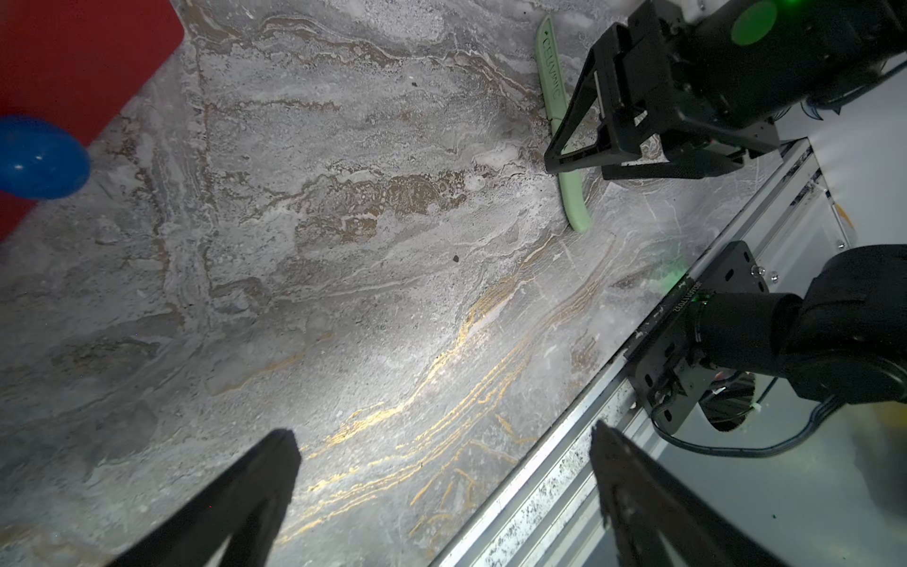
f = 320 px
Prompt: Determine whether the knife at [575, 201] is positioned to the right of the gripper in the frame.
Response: yes

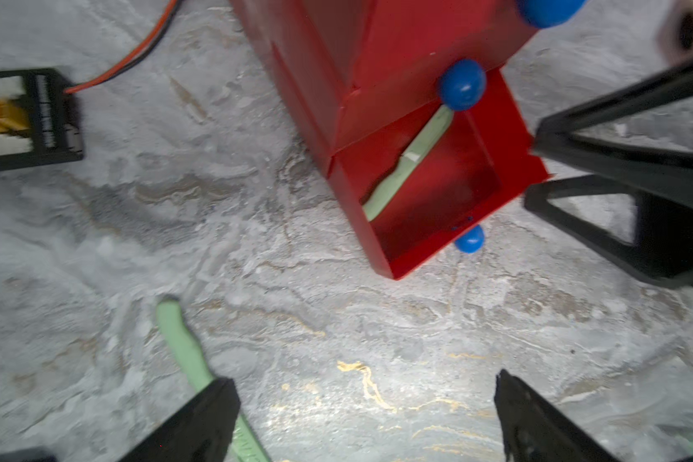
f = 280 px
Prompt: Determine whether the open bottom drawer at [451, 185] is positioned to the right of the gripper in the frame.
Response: yes

